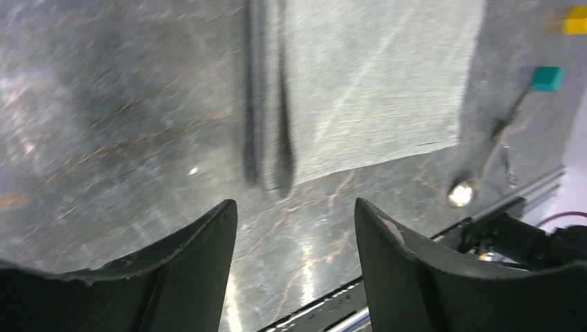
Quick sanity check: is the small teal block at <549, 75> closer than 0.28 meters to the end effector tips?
No
